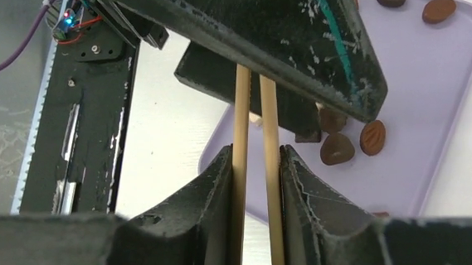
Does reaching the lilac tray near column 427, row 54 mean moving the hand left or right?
right
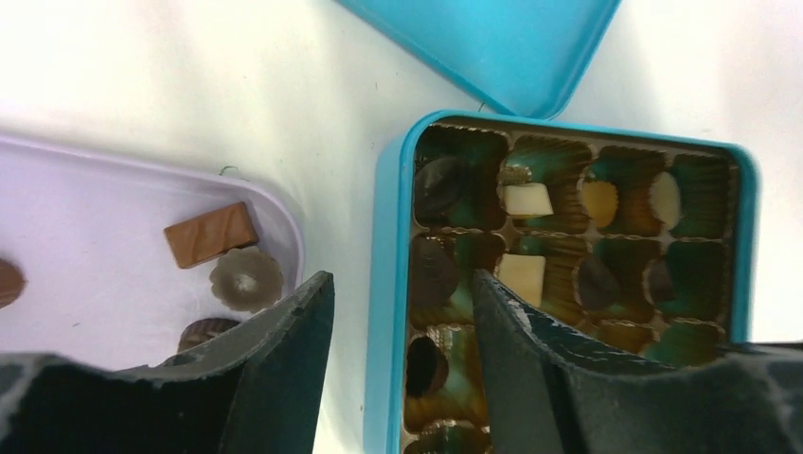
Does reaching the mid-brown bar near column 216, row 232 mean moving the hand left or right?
left
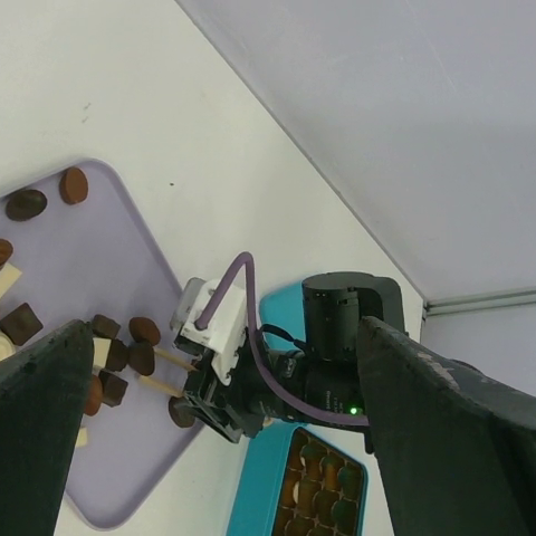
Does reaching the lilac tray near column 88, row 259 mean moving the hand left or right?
left
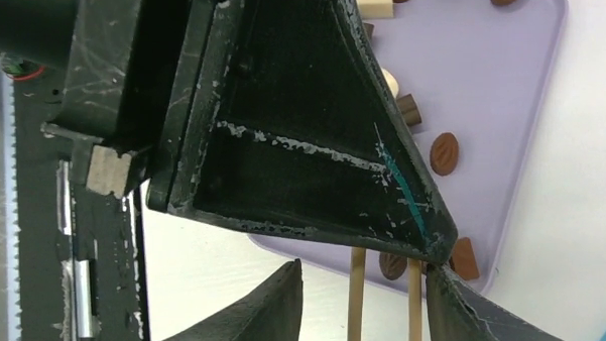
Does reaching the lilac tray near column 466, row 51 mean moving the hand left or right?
right
